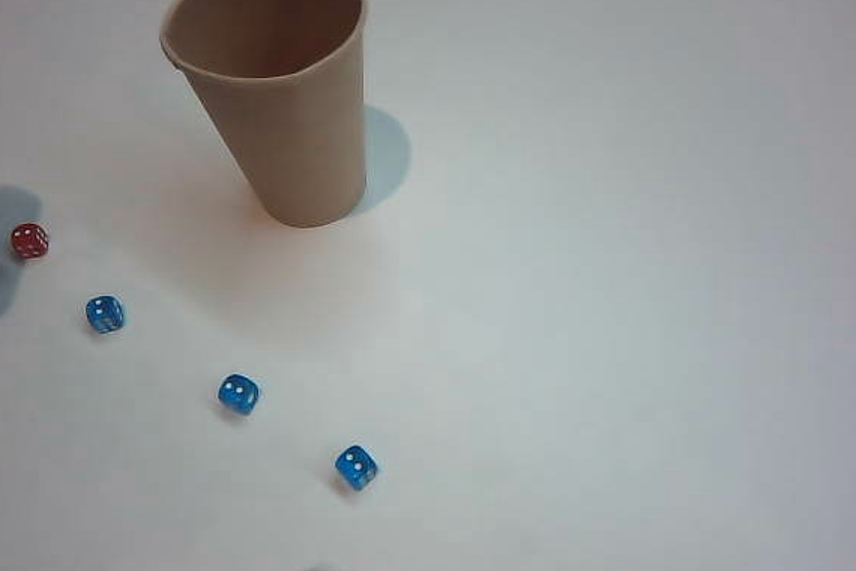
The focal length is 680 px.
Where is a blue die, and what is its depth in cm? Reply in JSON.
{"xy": [353, 463], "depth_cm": 24.3}
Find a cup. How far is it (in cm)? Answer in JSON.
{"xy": [263, 35], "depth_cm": 28.6}
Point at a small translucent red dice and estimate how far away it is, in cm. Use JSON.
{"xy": [30, 239], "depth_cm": 31.5}
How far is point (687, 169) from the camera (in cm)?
31.0
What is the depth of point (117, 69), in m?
0.39
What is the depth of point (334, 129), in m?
0.27
